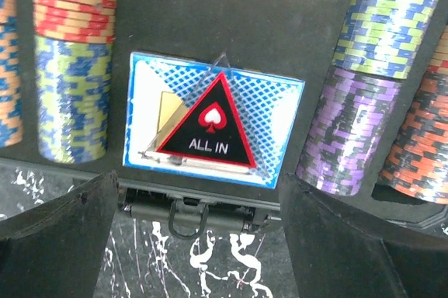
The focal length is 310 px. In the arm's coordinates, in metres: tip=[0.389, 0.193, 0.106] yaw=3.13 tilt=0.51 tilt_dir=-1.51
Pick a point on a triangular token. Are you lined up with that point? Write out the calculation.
Triangular token: at (210, 133)
Where the gripper would land: (198, 162)
Offset right in the picture: about 0.007 m
Offset up in the picture: about 0.017 m
Picture right, in the arm's axes = (cos(yaw), sin(yaw)) = (cos(3.13), sin(3.13)) = (-1.000, 0.012)
Picture up, in the arm's axes = (-sin(yaw), cos(yaw)) = (-0.012, -1.000)
Move = offset right * picture right + offset up * picture up = 0.007 * (-1.000, 0.012) + 0.017 * (-0.012, -1.000) = (-0.007, -0.017) m
New position = tip + move = (0.389, 0.193) + (-0.007, -0.017) = (0.382, 0.176) m
Distance to move = sqrt((-0.007)^2 + (-0.017)^2) = 0.018 m
Lined up (within 0.02 m)? 0.018 < 0.02, so yes
